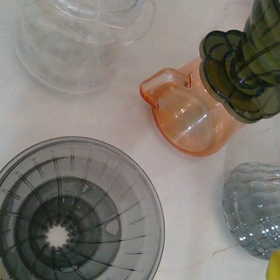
1. Does the hand have to go higher or lower in its camera image to point at the dark green dripper near [248, 76]?
up
2. Please report the left/right offset of the dark green dripper near [248, 76] from the gripper. (in centimeters) Leave out the unit. Positive means left.
-9.7
3. How far should the end effector advance along its axis to be level with the dark green dripper near [248, 76] (centimeters)? Leave out the unit.
16.3
4. If I wanted my jaws lined up with the smoke-grey dripper near [71, 233], how far would I slide sideways (centimeters)? Leave out the unit. Positive means left.
5.1
5. If the hand keeps moving straight where it points, how far until the fingertips are level with the smoke-grey dripper near [71, 233] (centimeters)? Leave out the unit.
10.6
